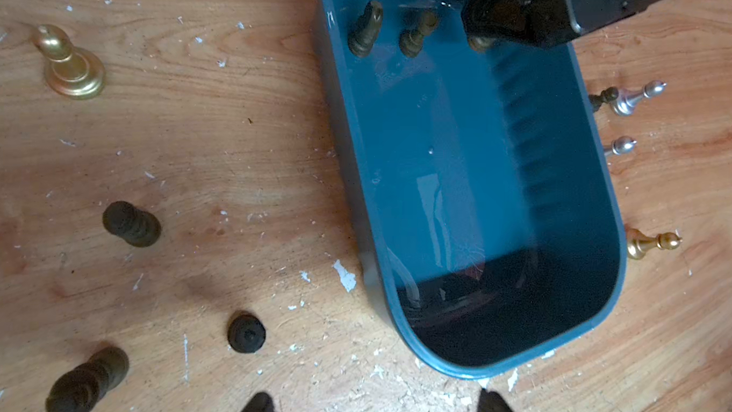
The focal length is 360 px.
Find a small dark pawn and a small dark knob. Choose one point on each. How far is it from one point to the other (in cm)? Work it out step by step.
Small dark pawn: at (80, 388), depth: about 13.2 cm
Small dark knob: at (130, 222), depth: about 15.1 cm
Gap across the image: about 5.6 cm
Depth gap = 15.1 - 13.2 = 1.9 cm
Straight-line distance = sqrt(gap across the image^2 + depth gap^2) = sqrt(5.6^2 + 1.9^2) = 5.9 cm
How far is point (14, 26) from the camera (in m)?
0.183
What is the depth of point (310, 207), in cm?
22.2
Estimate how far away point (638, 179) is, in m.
0.335
